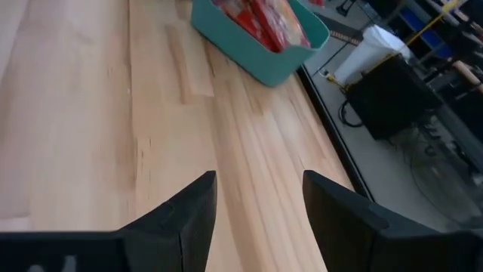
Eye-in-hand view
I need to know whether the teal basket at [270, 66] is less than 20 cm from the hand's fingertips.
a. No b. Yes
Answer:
a.
